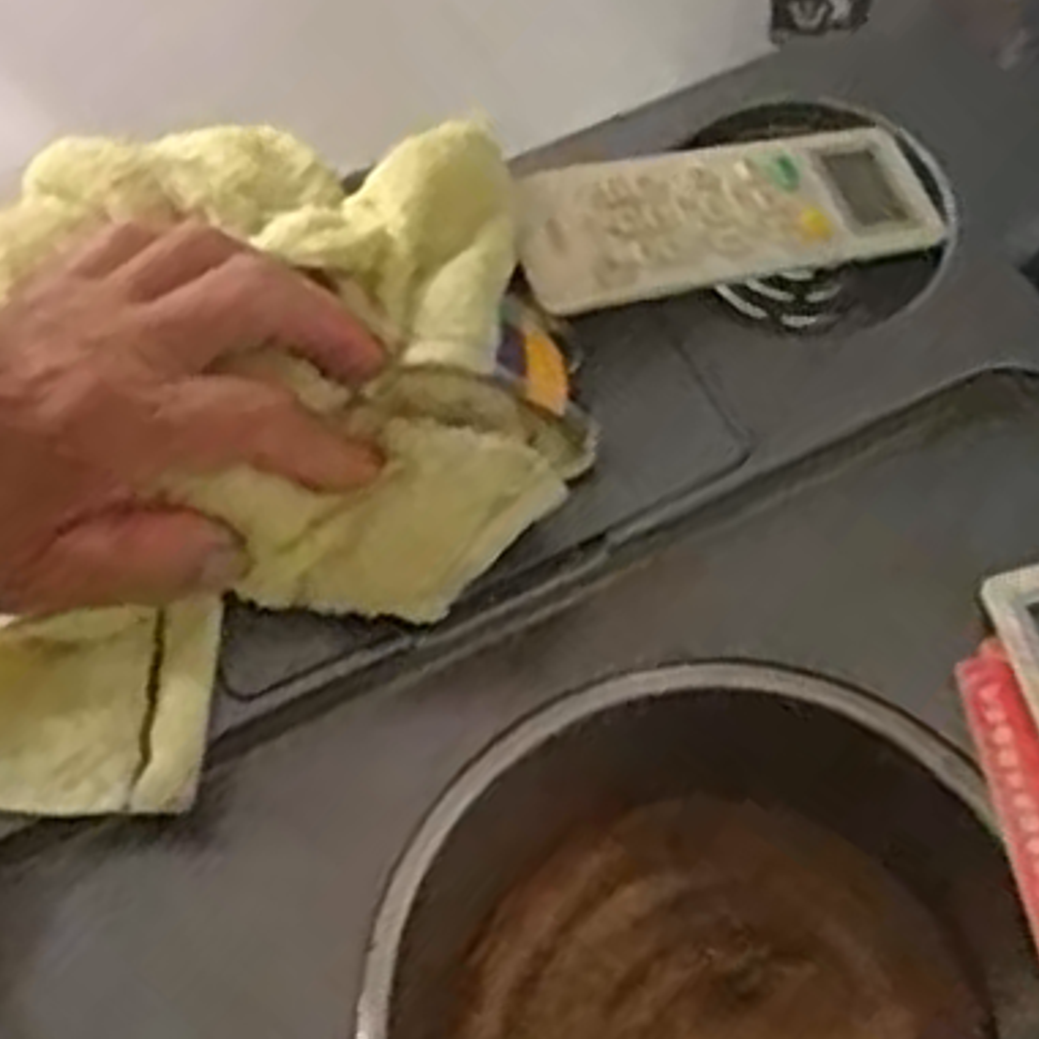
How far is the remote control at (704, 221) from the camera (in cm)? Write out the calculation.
Edge pixels: (519, 256), (925, 181)
Real size parallel to the image plane ~ 12.4 cm
Size in the image = sqrt((925 - 519)**2 + (256 - 181)**2) = 413 px
Focal length ~ 1700 px
Distance = focal length * real size / size in the image = 1700 * 12.4 / 413 = 51.0 cm
